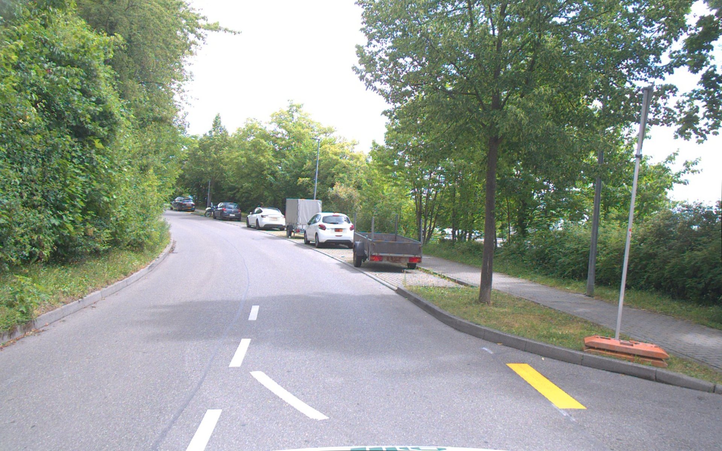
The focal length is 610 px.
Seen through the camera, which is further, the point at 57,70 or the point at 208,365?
the point at 57,70

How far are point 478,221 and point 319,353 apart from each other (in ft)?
63.1

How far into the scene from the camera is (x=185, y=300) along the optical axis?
440 inches

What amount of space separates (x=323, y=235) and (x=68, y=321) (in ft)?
56.5

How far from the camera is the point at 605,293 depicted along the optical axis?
12212 millimetres

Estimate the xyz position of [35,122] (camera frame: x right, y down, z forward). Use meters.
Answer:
(-4.87, -1.40, 8.94)

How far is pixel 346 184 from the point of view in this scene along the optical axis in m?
41.9

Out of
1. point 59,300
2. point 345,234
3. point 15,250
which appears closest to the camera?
point 15,250

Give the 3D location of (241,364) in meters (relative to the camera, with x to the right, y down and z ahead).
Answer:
(-1.33, 1.44, 6.46)

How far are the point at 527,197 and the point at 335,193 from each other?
19.7 m

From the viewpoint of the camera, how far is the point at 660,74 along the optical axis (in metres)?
9.94

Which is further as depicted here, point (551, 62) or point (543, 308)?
point (543, 308)

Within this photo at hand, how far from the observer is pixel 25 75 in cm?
827

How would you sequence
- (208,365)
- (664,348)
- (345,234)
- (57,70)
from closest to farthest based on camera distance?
(208,365)
(664,348)
(57,70)
(345,234)

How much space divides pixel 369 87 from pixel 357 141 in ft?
116

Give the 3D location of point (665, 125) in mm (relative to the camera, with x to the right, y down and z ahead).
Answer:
(4816, -1478, 9793)

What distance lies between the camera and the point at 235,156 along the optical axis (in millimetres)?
53153

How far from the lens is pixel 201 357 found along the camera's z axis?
22.1 ft

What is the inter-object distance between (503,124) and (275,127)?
48103 millimetres

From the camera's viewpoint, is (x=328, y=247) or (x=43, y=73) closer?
(x=43, y=73)

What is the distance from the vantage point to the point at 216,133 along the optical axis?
58733 millimetres

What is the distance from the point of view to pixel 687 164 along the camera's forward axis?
17.0m

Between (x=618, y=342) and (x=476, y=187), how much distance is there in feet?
56.0
